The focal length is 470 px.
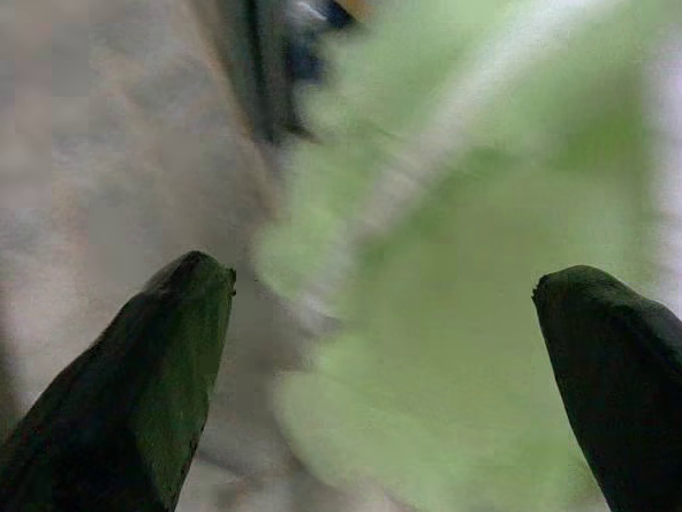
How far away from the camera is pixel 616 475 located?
7.3 cm

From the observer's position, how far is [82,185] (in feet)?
2.71

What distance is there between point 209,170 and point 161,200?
0.10 metres

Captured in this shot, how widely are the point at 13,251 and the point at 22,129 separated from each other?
0.22 m

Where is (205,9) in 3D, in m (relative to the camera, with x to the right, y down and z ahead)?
(-0.217, -0.395, 0.753)

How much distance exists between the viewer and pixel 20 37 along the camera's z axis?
870mm

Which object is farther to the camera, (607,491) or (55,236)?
(55,236)

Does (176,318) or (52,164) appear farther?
(52,164)

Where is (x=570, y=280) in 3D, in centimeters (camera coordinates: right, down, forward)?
(4.5, 0.5, 9.0)

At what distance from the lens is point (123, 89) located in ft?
2.83

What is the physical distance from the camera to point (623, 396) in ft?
0.23

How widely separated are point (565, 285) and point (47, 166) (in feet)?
3.09

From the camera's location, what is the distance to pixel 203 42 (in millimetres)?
862

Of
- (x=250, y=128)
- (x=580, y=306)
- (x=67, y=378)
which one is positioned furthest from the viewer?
(x=250, y=128)

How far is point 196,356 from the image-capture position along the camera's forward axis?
3.20 inches

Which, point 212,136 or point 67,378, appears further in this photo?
point 212,136

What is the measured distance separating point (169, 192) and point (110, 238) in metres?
0.13

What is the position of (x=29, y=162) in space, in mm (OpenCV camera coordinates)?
(-549, -165, 829)

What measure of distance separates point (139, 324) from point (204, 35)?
88.0 centimetres

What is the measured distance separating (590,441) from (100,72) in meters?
1.00

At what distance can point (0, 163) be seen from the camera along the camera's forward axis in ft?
2.71

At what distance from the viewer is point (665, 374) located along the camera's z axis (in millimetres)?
62

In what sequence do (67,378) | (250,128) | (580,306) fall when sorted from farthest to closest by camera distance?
(250,128)
(580,306)
(67,378)
